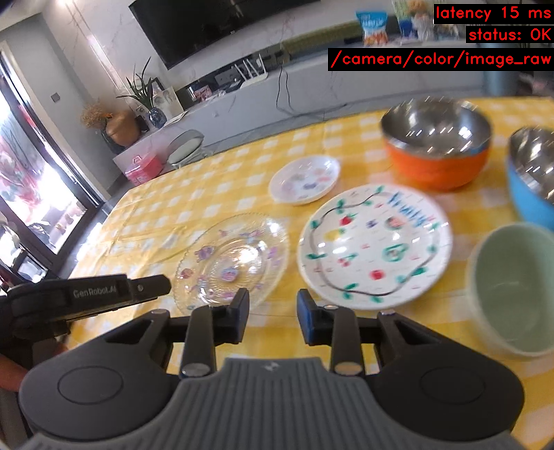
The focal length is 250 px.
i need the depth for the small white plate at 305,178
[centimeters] 33.1
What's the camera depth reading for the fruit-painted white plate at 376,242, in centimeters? 21.8
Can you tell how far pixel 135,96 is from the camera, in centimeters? 167.8
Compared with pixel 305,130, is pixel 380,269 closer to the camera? Yes
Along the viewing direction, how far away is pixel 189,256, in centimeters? 32.7
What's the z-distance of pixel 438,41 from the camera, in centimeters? 93.9
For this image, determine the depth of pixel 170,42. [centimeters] 132.7
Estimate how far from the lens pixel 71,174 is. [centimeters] 192.7
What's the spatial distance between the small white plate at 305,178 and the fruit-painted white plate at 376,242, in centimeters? 14.7
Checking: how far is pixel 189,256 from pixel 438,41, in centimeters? 165.8
